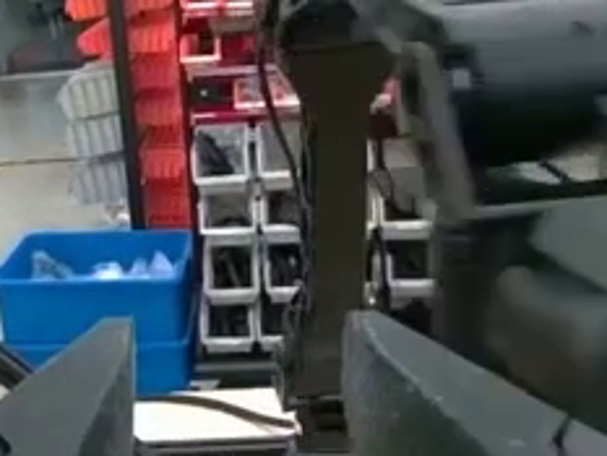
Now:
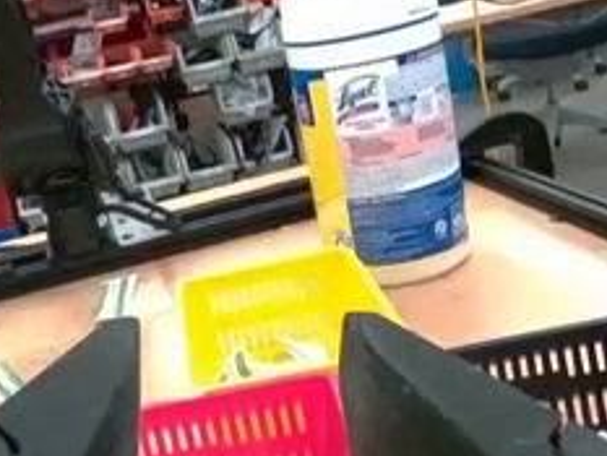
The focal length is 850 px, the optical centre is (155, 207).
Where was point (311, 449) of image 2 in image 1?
out of view
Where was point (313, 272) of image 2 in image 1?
out of view
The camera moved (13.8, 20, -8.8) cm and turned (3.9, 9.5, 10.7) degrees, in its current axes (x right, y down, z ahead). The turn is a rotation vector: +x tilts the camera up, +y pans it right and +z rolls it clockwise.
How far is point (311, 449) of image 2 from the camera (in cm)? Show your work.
In image 1: out of view, so can't triangulate
Depth by eye ≈ 39.6 cm
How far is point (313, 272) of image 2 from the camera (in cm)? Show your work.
In image 1: out of view, so can't triangulate
Depth by eye ≈ 53.8 cm
